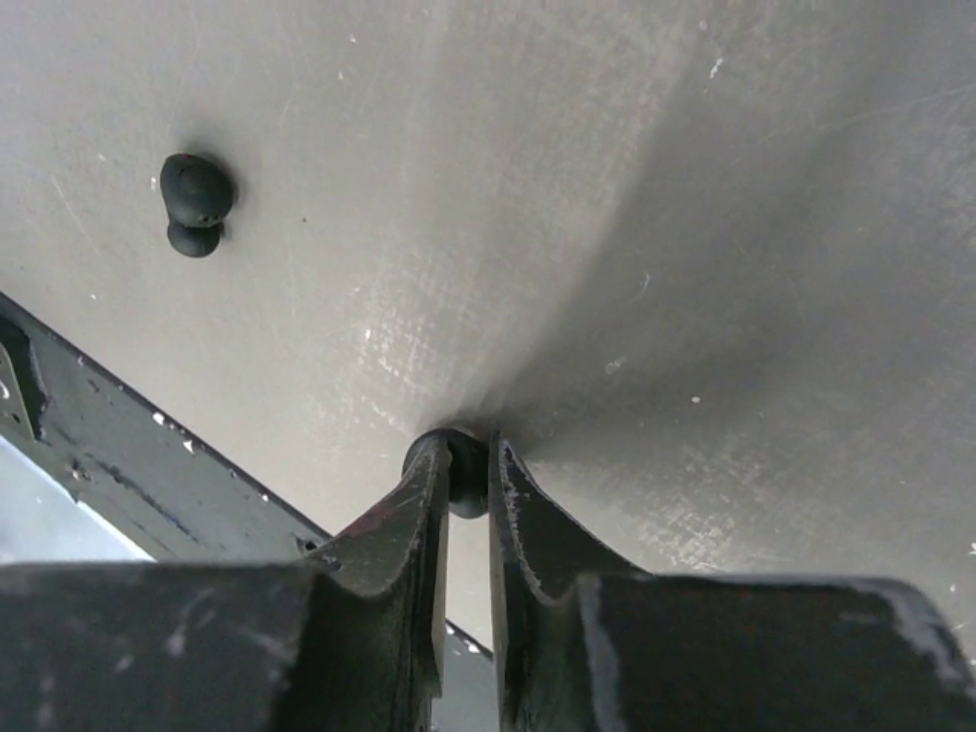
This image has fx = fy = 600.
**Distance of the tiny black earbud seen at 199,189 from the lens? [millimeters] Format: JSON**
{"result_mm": 142}

